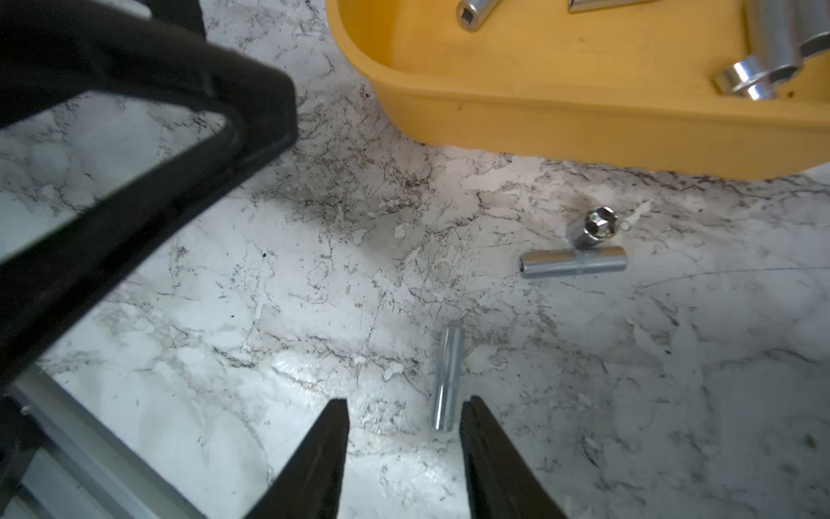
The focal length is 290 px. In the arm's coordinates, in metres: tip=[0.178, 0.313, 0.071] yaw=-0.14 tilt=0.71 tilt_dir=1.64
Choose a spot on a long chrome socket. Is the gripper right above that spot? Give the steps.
Long chrome socket: at (445, 398)
Spot straight below the gripper: (426, 384)
Gap right in the picture ≈ 0.011 m
Gap up in the picture ≈ -0.004 m
Picture right, in the arm's axes = (cos(yaw), sin(yaw)) = (cos(-0.14), sin(-0.14)) = (0.990, -0.140)
Picture up, in the arm's axes = (-sin(yaw), cos(yaw)) = (0.140, 0.990)
Move = gap right * picture right + gap up * picture up = 0.011 * (0.990, -0.140) + (-0.004) * (0.140, 0.990) = (0.010, -0.005) m
Goal = tip + move = (0.178, 0.313) + (0.010, -0.005) = (0.188, 0.308) m
Length of the move = sqrt(0.010^2 + (-0.005)^2) = 0.011 m
Lined up (within 0.02 m)? 0.011 < 0.02, so yes
